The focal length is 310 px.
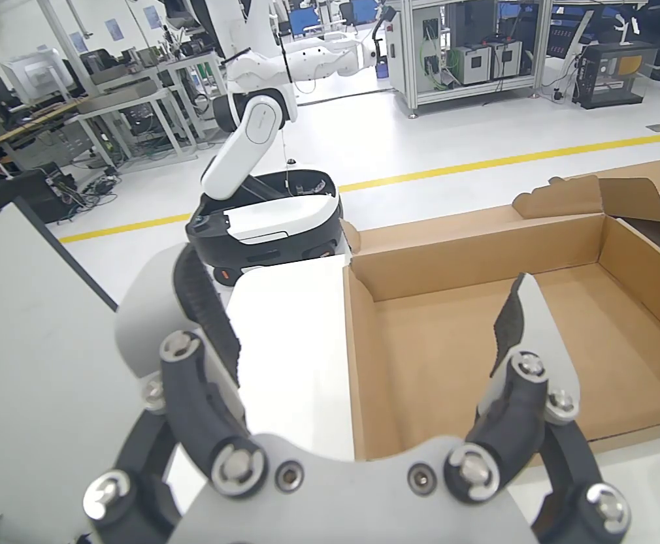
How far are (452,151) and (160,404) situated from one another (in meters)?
2.449

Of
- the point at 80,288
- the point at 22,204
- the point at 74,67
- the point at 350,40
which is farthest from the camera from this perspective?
the point at 74,67

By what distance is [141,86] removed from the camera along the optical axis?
308.5 cm

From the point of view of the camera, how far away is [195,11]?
2.862 feet

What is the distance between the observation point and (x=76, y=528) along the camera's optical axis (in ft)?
1.185

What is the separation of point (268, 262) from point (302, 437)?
45.30 inches

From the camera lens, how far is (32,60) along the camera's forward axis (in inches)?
115.73

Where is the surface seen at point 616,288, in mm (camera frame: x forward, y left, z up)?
(323, -328, -20)

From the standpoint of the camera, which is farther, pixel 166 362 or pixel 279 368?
pixel 279 368

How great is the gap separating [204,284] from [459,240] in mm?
319

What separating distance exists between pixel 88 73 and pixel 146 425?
16.101 feet

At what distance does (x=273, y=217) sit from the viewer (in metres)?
1.352

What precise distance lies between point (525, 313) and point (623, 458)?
0.247m

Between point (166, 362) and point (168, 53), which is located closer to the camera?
point (166, 362)

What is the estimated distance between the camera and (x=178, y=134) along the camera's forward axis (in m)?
3.573

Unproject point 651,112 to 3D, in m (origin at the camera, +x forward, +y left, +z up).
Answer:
(2.008, -2.456, 1.221)

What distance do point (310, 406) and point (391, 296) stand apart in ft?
0.523

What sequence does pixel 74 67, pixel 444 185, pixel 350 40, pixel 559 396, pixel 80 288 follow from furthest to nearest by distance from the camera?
pixel 74 67 → pixel 444 185 → pixel 350 40 → pixel 80 288 → pixel 559 396

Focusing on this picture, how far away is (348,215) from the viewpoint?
186.6cm

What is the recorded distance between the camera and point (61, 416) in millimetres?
411

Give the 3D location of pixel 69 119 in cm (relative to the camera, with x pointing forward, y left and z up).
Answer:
(306.9, 258.7, 150.2)

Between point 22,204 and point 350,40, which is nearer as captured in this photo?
point 22,204

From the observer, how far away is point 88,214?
9.064 feet
